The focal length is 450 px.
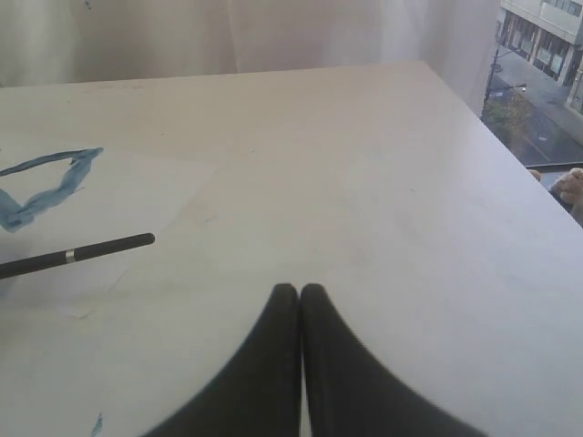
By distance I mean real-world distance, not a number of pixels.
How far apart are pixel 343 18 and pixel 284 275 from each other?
528 millimetres

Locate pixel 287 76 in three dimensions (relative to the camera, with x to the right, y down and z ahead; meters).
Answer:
(-0.006, -0.190, 0.700)

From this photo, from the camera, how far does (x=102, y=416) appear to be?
26.1 centimetres

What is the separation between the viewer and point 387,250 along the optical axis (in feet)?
1.190

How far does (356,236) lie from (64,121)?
17.16 inches

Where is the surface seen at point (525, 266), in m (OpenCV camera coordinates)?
(0.177, 0.051, 0.342)

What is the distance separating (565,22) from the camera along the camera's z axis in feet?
7.481

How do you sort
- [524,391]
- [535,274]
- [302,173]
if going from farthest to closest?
[302,173], [535,274], [524,391]

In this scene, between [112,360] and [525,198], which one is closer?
[112,360]

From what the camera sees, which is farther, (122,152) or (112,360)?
(122,152)

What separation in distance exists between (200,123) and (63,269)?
268mm

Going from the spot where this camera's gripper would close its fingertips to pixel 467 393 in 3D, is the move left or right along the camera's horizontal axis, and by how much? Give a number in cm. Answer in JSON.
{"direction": "right", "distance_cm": 10.0}

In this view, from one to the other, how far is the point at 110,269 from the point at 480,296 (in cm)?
28.2

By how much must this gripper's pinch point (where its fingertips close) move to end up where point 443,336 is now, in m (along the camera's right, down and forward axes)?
(0.097, 0.056, 0.174)

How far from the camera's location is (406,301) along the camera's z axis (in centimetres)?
31.9

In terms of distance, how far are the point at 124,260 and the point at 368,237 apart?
0.202 m

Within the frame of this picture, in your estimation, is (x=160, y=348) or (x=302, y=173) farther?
(x=302, y=173)

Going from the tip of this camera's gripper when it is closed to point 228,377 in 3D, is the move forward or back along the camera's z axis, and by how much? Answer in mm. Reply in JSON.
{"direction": "back", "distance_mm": 43}

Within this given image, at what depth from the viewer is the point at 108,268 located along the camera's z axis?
36.3 centimetres

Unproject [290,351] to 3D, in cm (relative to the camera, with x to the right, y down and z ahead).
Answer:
(0.0, 2.9, 8.6)

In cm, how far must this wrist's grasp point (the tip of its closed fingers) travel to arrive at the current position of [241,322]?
20.1

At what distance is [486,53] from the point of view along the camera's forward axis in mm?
762

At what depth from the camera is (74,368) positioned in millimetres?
288

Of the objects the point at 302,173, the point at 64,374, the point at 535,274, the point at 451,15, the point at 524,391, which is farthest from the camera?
the point at 451,15

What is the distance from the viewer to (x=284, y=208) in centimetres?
41.6

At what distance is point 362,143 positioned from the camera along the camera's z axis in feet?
1.676

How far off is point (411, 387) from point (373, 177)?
9.06 inches
